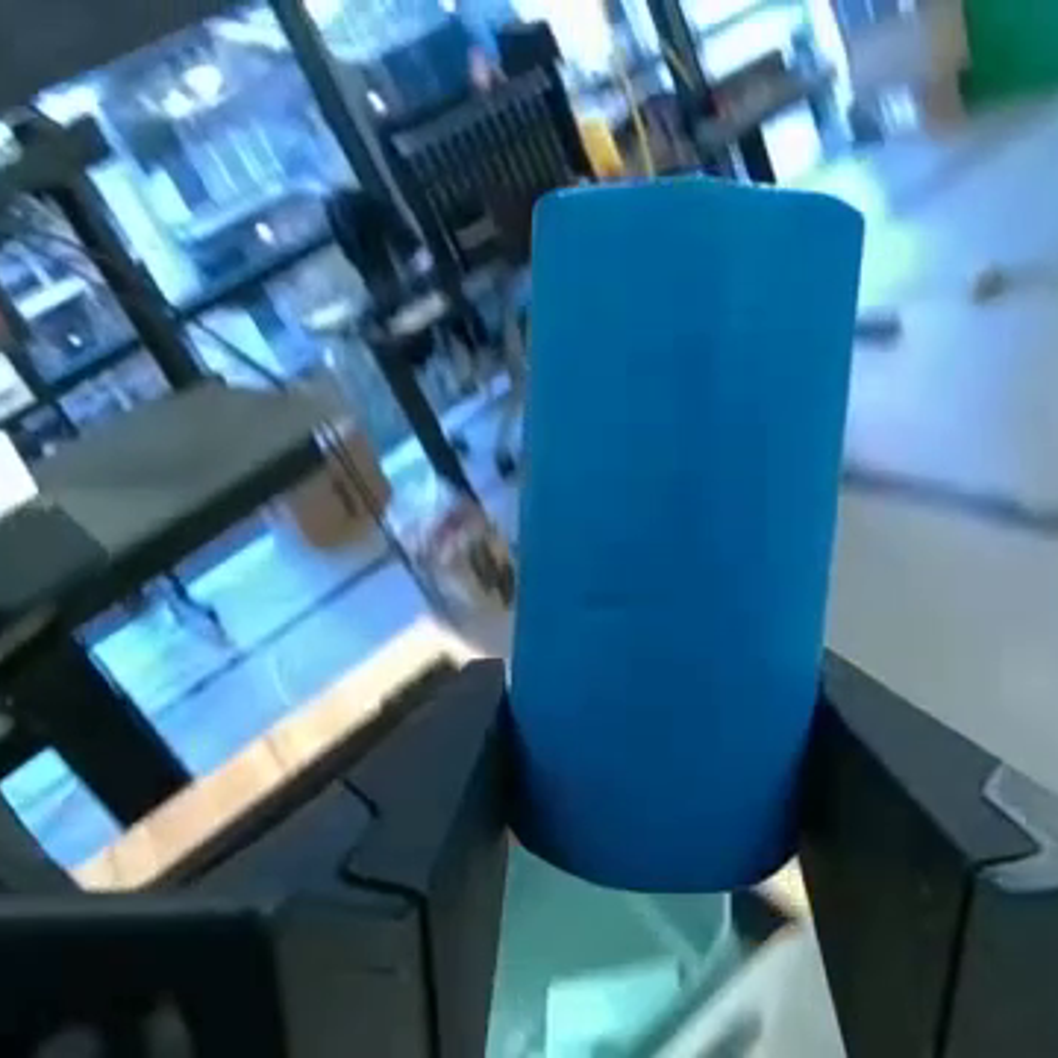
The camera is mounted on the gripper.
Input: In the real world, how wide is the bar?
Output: Around 29mm across.
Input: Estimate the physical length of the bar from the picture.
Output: I make the bar about 63mm.
